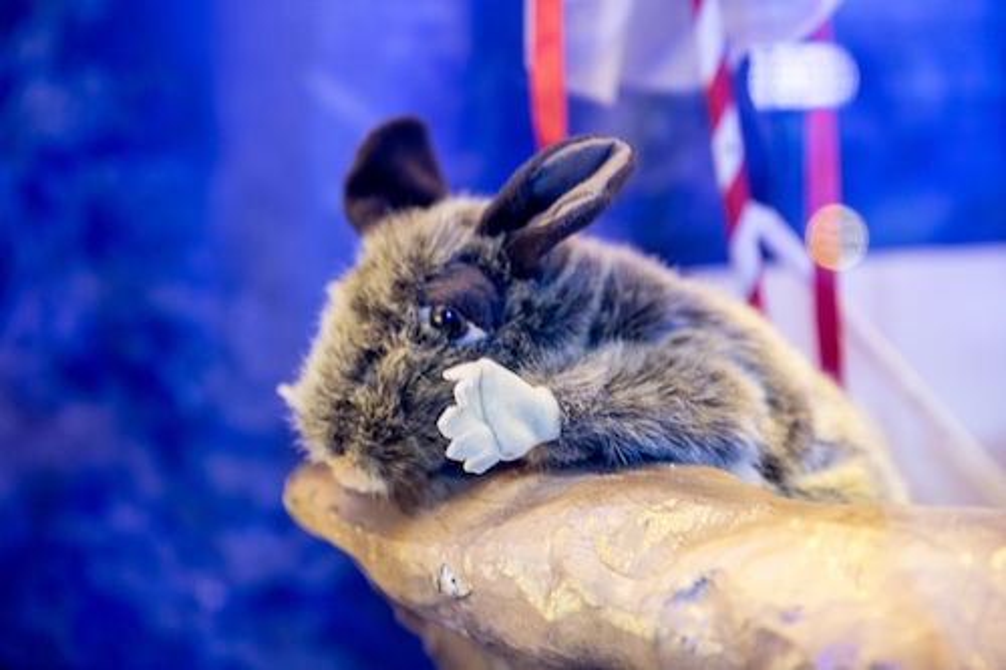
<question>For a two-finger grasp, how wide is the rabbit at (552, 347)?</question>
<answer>Approximately 14.6 cm.</answer>
